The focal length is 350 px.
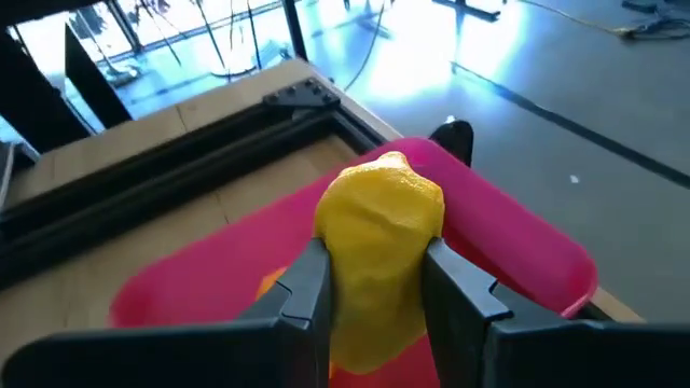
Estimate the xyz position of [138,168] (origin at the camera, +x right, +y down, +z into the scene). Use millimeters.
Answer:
(-184, -23, 301)

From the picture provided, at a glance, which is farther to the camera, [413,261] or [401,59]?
[401,59]

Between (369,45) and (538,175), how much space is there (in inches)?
60.67

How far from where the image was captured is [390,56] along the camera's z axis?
2294 millimetres

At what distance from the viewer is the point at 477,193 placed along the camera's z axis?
188 millimetres

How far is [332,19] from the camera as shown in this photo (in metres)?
2.86

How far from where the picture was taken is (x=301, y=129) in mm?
311

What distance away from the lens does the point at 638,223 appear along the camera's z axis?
3.858 feet

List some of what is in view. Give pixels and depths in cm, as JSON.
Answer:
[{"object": "pink bin", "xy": [507, 233], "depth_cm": 17.3}, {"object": "lemon", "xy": [380, 243], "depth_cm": 9.7}]

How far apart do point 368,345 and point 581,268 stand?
95 millimetres

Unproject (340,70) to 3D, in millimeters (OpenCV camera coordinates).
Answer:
(-72, -793, 2233)

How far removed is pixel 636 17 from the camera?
2178 millimetres

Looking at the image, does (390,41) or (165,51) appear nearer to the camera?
(390,41)

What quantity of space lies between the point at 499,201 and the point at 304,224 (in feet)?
0.34

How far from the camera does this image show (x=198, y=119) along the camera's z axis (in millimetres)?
381

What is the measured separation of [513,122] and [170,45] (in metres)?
2.56

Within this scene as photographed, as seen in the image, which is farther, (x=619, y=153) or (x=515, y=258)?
(x=619, y=153)

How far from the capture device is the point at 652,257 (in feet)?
3.58
